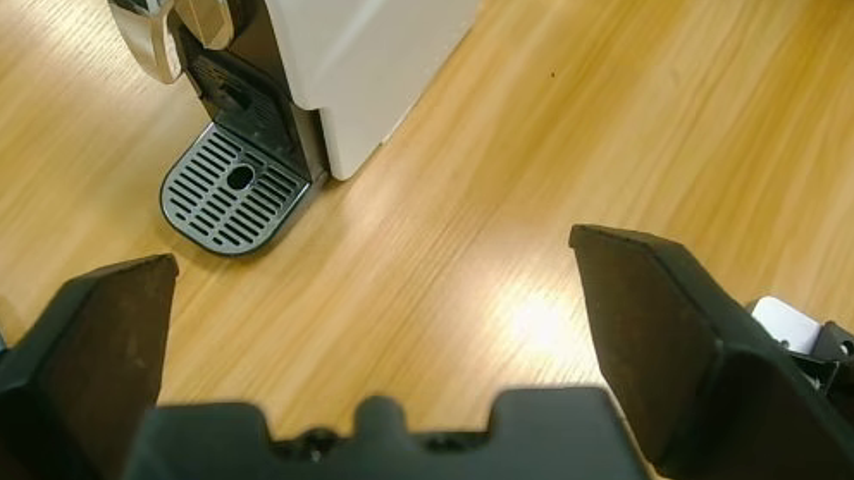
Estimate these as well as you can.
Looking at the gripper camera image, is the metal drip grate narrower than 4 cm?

no

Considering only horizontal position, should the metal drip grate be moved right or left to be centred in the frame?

right

